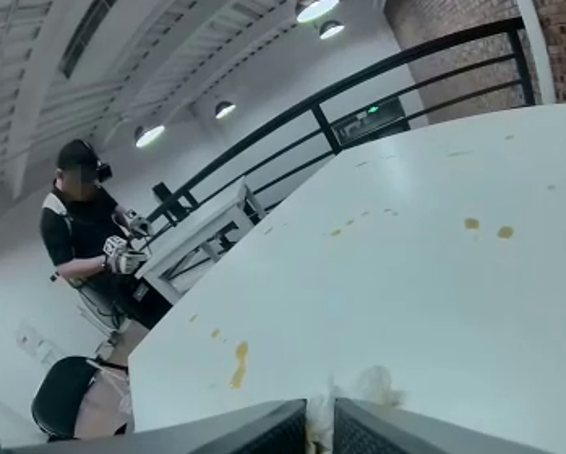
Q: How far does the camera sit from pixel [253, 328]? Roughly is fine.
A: 8 in
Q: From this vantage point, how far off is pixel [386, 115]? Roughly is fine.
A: 223 in
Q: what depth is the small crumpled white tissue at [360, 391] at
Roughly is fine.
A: 4 in
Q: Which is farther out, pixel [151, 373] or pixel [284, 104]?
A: pixel [284, 104]
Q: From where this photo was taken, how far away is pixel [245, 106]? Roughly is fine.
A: 238 in
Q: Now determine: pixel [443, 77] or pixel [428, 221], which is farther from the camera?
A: pixel [443, 77]
